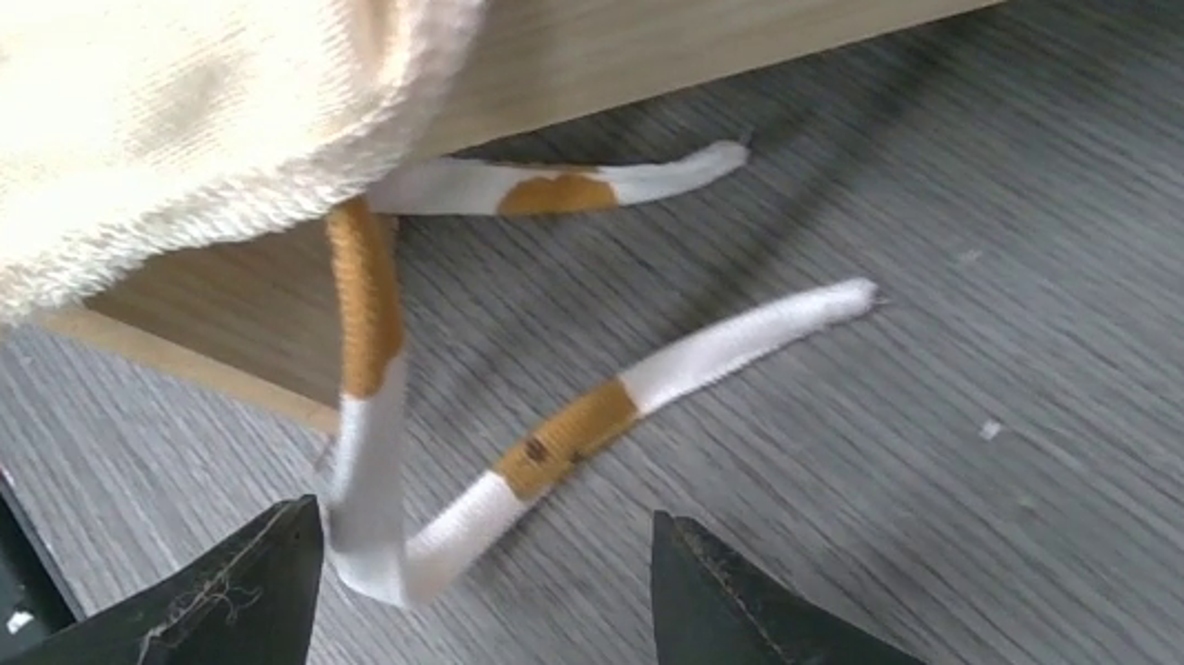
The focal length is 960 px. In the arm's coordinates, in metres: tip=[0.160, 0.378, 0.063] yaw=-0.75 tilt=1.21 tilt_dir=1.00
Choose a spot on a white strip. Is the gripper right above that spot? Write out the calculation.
White strip: at (393, 570)
Going straight down, the gripper lands at: (587, 571)
Gap right in the picture ≈ -0.030 m
Gap up in the picture ≈ -0.001 m
Picture right, in the arm's axes = (cos(yaw), sin(yaw)) = (cos(-0.75), sin(-0.75)) = (0.732, -0.682)
Picture up, in the arm's axes = (-sin(yaw), cos(yaw)) = (0.682, 0.732)
Move = gap right × picture right + gap up × picture up = -0.030 × (0.732, -0.682) + (-0.001) × (0.682, 0.732) = (-0.023, 0.020) m
Goal = tip + move = (0.160, 0.378) + (-0.023, 0.020) = (0.137, 0.398) m
Length of the move = √((-0.023)² + 0.020²) = 0.030 m
Lined up (within 0.02 m)? 0.030 ≥ 0.02, so no
